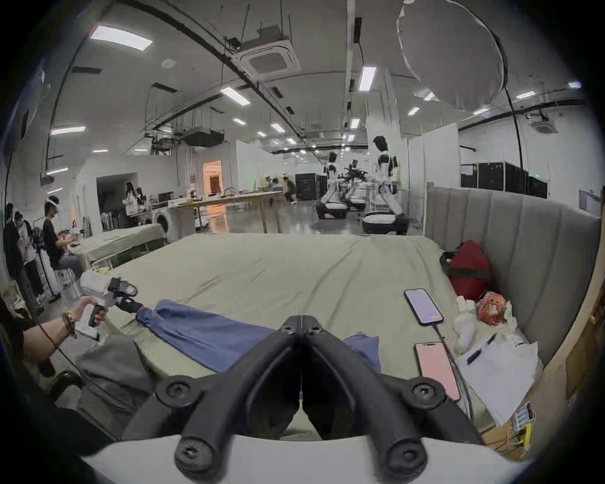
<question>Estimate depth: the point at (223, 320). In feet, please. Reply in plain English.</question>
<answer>In this image, the depth of the point at (223, 320) is roughly 1.4 feet.</answer>
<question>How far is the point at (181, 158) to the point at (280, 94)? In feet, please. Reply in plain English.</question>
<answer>The direct distance between the point at (181, 158) and the point at (280, 94) works out to 17.1 feet.</answer>
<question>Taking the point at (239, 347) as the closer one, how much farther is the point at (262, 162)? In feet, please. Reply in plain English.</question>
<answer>With the point at (239, 347) set to zero depth, the point at (262, 162) sits at 25.6 feet.</answer>
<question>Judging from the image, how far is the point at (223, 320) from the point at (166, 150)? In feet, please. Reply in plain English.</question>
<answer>The distance from the point at (223, 320) to the point at (166, 150) is 29.5 feet.</answer>
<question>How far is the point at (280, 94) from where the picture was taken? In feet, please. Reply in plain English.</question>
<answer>The camera is separated from the point at (280, 94) by 19.8 feet.</answer>
